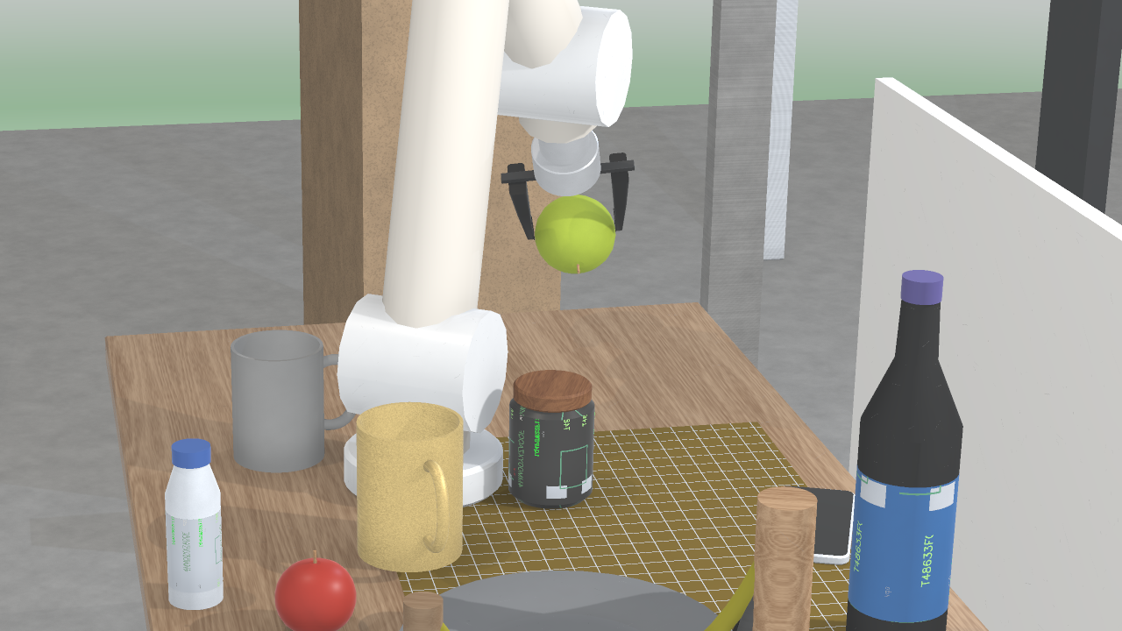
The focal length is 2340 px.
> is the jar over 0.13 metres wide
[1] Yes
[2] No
2
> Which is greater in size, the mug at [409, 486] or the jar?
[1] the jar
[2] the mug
2
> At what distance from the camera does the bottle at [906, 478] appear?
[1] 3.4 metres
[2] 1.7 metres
2
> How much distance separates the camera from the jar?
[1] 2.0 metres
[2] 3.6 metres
1
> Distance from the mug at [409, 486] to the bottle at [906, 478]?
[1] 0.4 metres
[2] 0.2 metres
1
